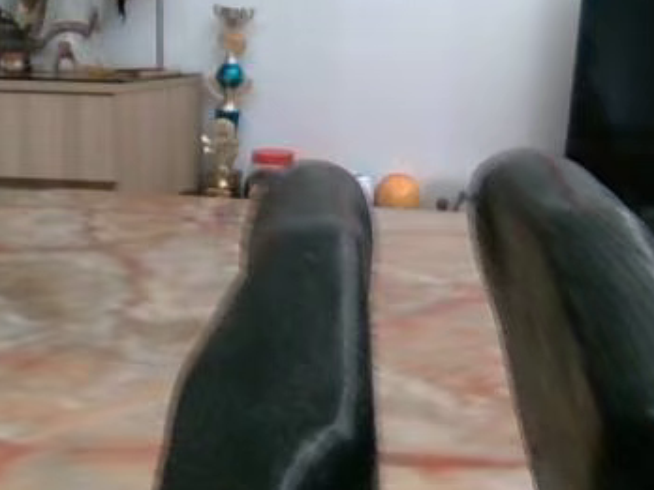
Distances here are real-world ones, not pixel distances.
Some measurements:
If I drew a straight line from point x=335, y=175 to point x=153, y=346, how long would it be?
roughly 54.5 cm
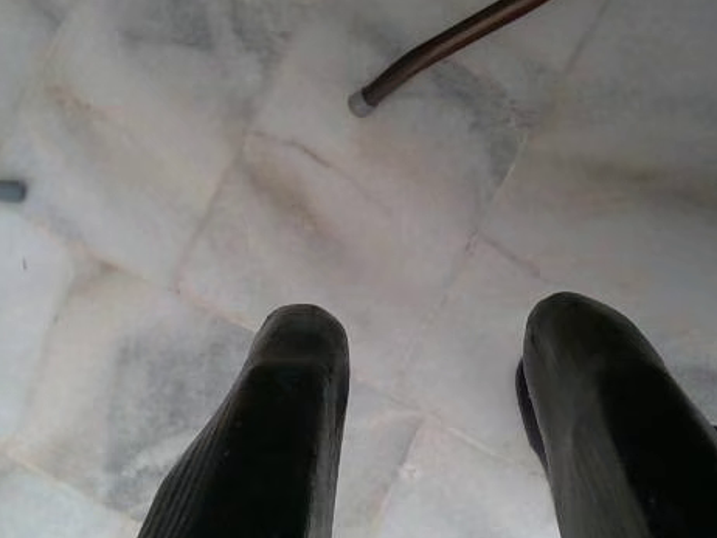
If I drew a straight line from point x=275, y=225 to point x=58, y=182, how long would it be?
roughly 27.2 cm
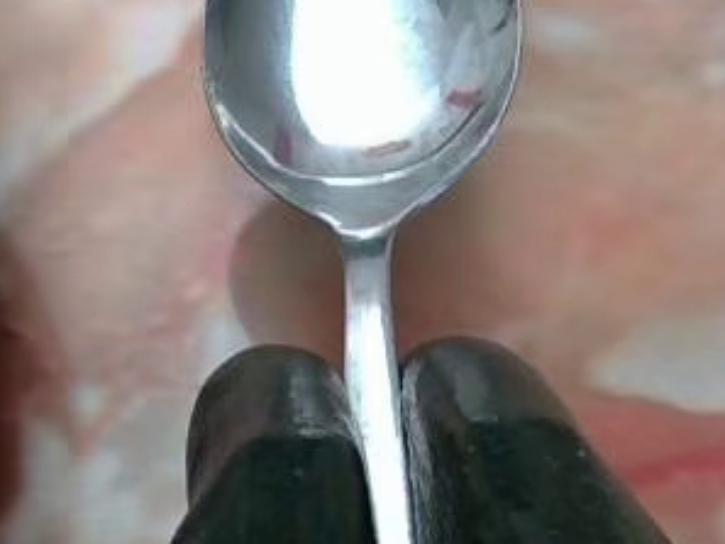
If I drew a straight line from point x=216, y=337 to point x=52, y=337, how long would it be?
roughly 2.1 cm
